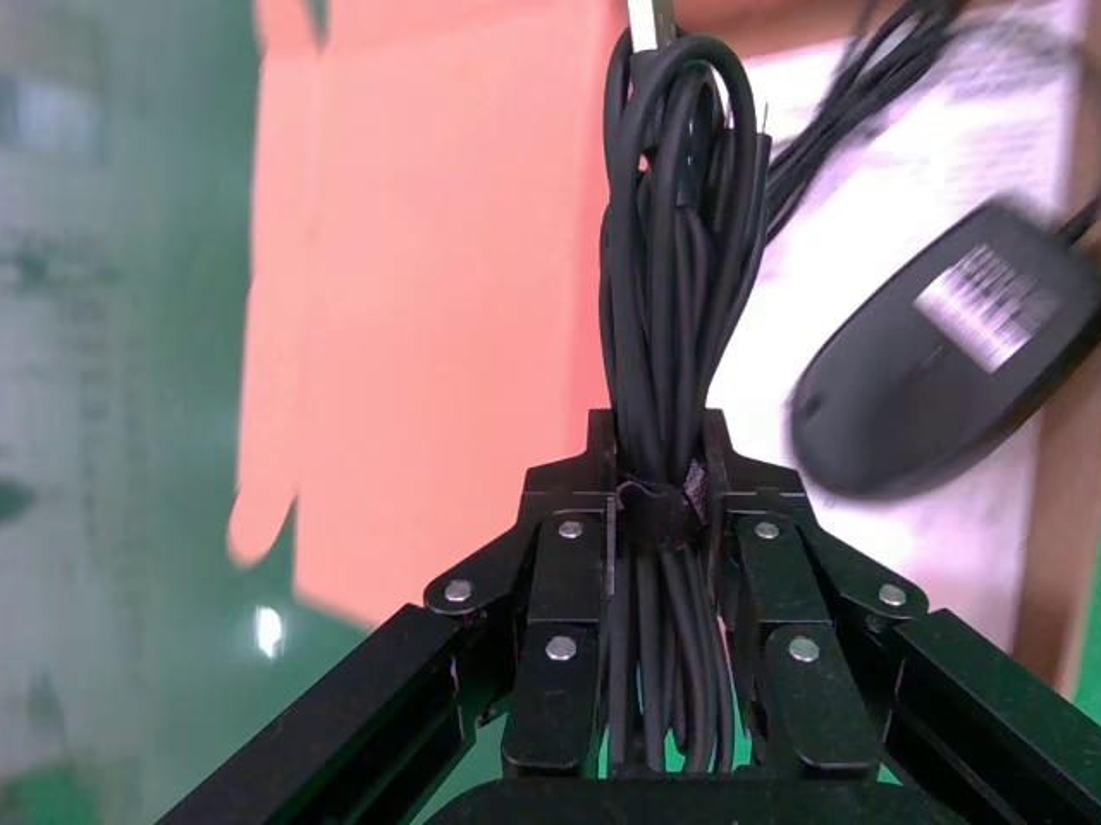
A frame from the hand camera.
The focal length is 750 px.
Lengthwise, the small black oval mouse comes in at around 4.0 in.
From the image, the width of the small black oval mouse is estimated at 2.3 in.
